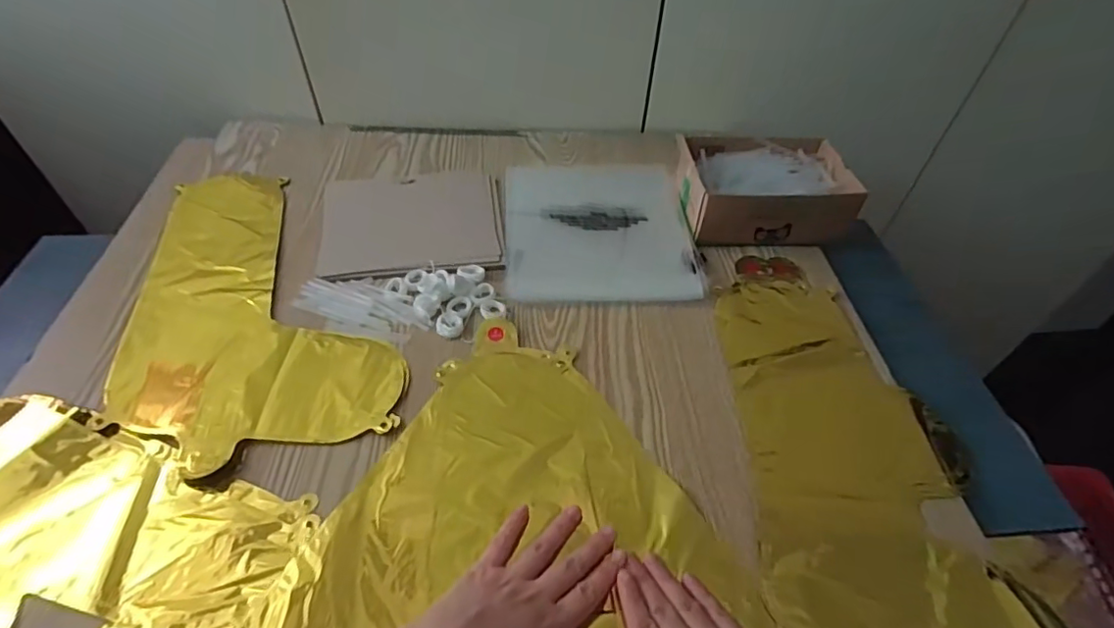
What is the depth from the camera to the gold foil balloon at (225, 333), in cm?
55.8
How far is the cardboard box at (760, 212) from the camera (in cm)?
64.7
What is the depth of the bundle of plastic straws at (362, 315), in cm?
54.5
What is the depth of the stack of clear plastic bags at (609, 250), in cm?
64.3
